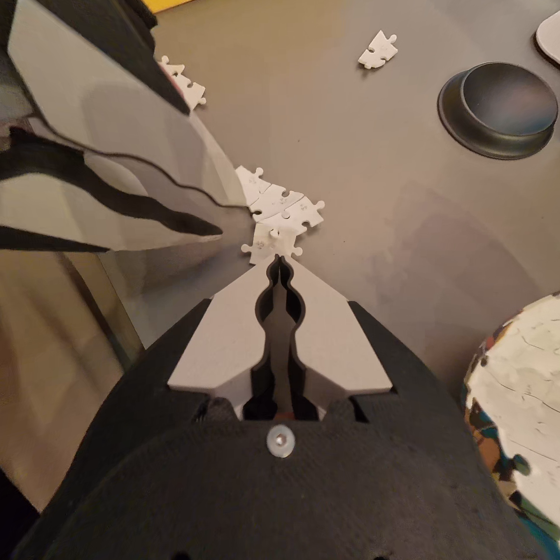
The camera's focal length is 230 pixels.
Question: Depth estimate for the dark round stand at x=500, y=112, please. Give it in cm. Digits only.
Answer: 17.6

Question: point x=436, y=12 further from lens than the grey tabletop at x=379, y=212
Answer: yep

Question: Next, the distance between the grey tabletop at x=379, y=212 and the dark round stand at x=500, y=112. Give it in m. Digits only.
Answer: 0.122

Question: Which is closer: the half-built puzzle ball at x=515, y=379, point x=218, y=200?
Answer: point x=218, y=200

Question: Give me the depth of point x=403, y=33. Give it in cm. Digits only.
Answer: 21.3

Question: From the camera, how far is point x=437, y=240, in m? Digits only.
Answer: 0.164

